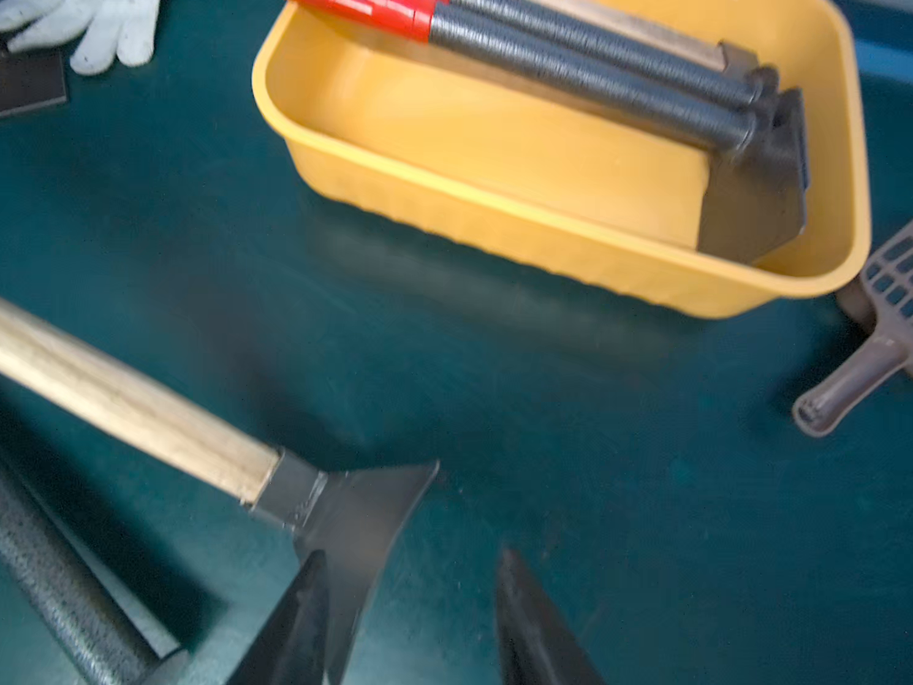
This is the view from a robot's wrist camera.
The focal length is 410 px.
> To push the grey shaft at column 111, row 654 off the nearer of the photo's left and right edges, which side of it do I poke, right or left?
right
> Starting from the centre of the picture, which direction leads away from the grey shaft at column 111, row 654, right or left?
right
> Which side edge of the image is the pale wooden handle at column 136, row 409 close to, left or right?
left
